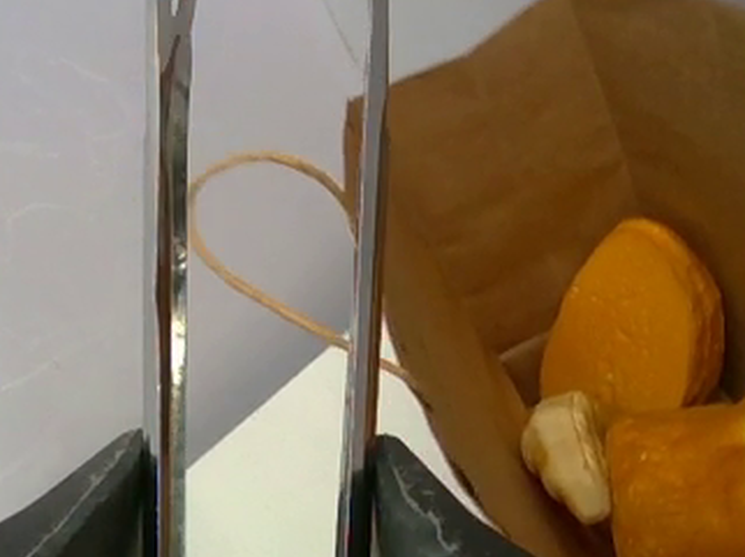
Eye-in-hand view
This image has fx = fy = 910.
For alignment with the paper bag at (x=681, y=109), would you move the gripper left or right? Answer: right
How much further along its pointing direction must the tool tip go to reach the level of the paper bag at (x=681, y=109)? Answer: ~27 centimeters
